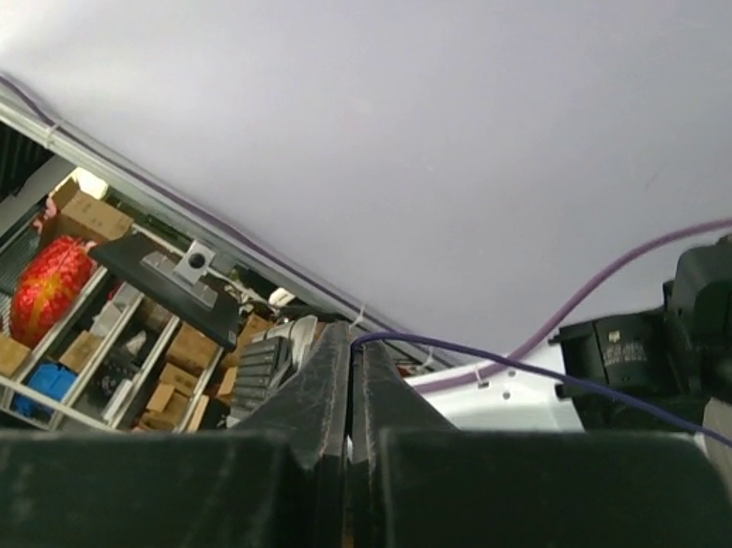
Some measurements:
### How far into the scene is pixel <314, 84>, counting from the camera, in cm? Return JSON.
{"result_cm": 60.0}

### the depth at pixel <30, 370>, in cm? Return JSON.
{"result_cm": 308.6}

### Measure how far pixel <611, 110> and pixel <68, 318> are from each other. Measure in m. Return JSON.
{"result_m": 3.465}

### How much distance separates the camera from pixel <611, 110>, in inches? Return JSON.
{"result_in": 21.8}

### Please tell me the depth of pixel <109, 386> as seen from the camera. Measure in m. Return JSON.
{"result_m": 3.374}

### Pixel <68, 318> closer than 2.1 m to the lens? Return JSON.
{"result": false}

